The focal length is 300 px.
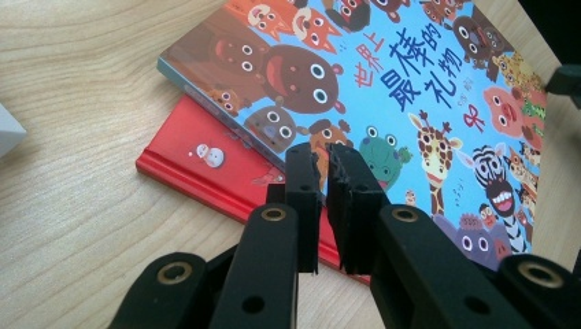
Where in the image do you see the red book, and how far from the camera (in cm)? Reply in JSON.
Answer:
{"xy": [206, 172], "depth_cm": 13.7}

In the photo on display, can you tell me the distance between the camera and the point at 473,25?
0.268 meters

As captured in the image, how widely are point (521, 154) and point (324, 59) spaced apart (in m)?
0.189

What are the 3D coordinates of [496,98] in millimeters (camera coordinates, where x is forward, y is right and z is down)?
(251, 175, -57)

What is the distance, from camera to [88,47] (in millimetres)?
141

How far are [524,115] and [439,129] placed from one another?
122 mm

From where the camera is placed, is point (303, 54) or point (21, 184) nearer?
point (21, 184)

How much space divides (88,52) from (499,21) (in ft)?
1.367

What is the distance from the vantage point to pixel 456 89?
228 mm

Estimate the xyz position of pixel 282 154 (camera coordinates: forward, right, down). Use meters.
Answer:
(0.148, -0.004, -0.005)

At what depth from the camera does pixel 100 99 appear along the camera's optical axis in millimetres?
137

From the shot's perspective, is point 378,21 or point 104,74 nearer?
point 104,74

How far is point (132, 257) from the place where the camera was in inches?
4.91

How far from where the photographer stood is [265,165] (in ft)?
0.495

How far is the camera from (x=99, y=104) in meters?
0.136

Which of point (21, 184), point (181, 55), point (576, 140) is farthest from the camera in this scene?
point (576, 140)

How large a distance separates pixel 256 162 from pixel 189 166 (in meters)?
0.032

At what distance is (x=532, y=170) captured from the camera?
0.242 m
